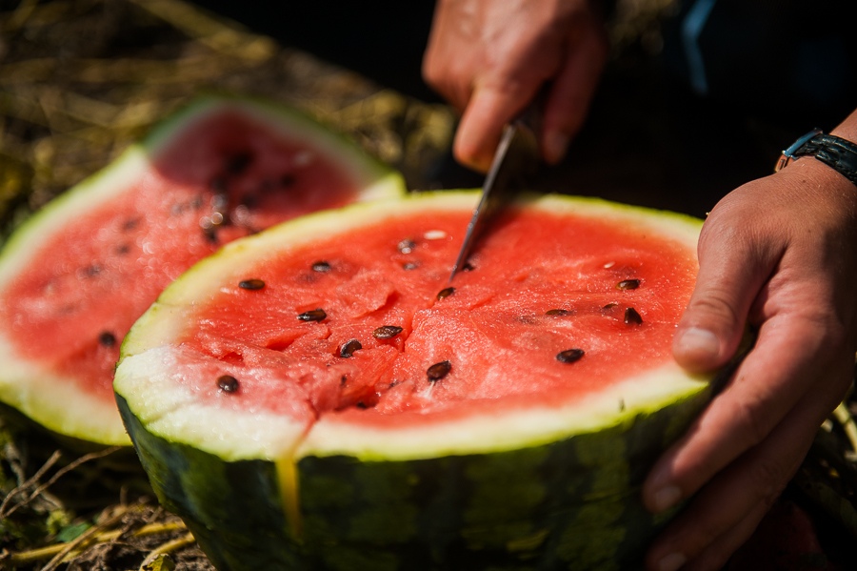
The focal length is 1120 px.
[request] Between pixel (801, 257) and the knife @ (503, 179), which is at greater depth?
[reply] the knife @ (503, 179)
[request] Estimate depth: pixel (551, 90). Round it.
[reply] about 59 cm
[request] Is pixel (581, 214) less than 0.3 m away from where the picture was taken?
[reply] no
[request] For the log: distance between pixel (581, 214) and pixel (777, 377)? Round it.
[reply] about 14 cm
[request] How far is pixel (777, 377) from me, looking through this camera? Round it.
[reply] about 38 cm
